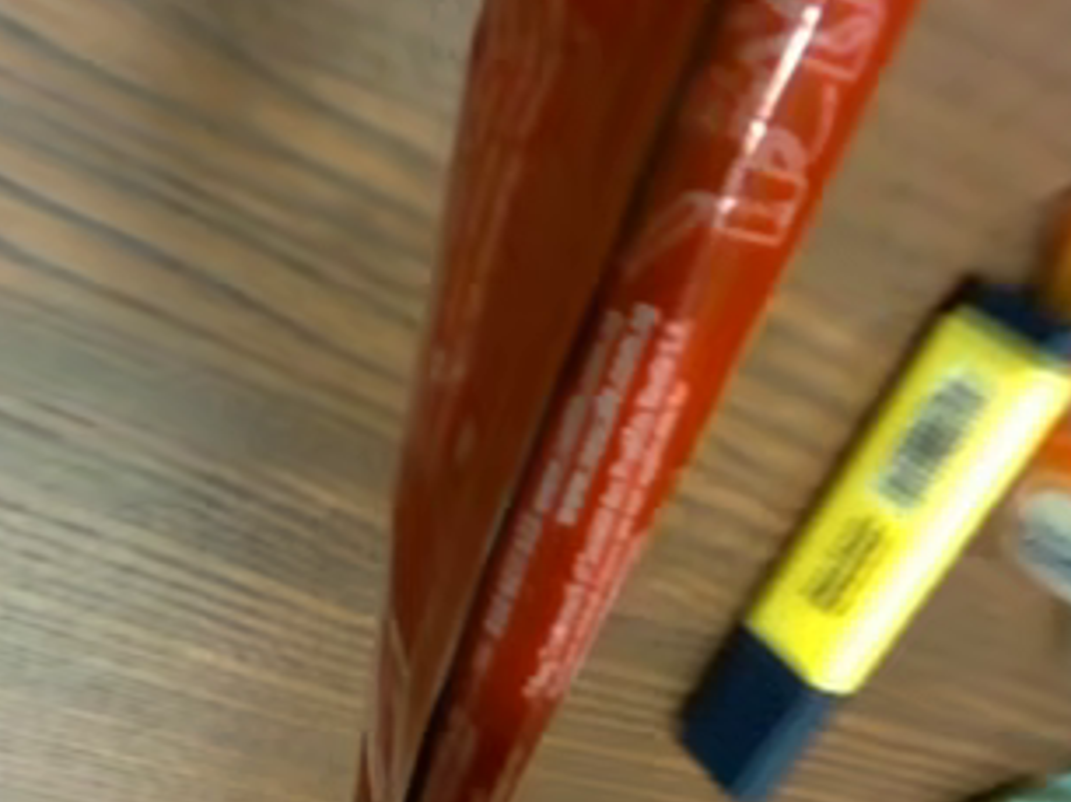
width of the yellow highlighter - 2.5 centimetres
the yellow highlighter measured length - 11.1 centimetres
the yellow highlighter distance from viewpoint - 20.0 centimetres
